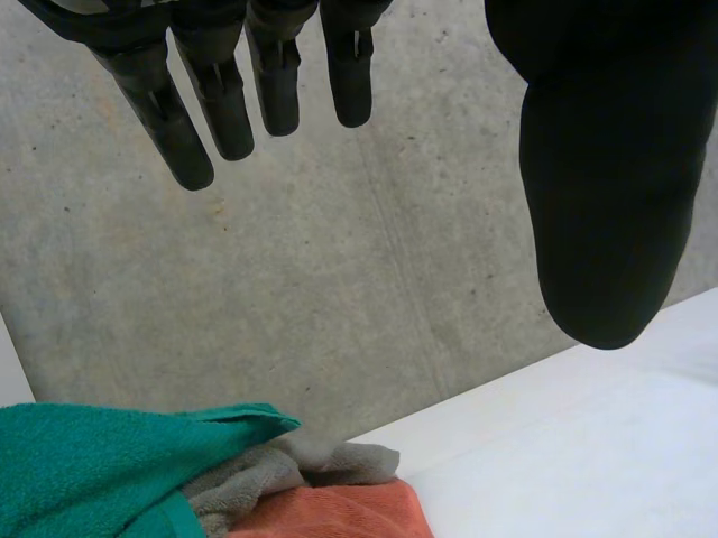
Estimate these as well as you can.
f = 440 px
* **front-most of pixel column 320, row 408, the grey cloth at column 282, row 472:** the grey cloth at column 282, row 472
